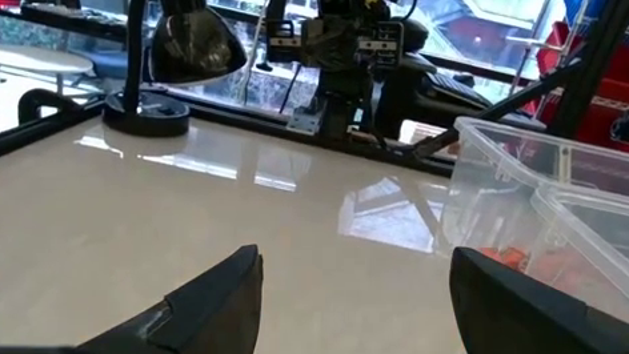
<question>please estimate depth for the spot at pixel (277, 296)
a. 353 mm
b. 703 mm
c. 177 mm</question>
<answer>a. 353 mm</answer>
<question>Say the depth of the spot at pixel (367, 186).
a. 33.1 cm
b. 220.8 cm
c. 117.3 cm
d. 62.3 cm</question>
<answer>d. 62.3 cm</answer>
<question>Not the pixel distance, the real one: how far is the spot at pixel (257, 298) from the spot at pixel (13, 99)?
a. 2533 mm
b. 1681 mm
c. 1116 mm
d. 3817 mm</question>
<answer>d. 3817 mm</answer>
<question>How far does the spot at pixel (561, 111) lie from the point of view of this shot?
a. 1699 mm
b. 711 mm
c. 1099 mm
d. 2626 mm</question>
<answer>b. 711 mm</answer>
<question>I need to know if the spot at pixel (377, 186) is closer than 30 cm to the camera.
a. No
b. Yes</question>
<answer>a. No</answer>
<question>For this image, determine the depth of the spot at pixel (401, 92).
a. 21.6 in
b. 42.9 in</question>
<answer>b. 42.9 in</answer>
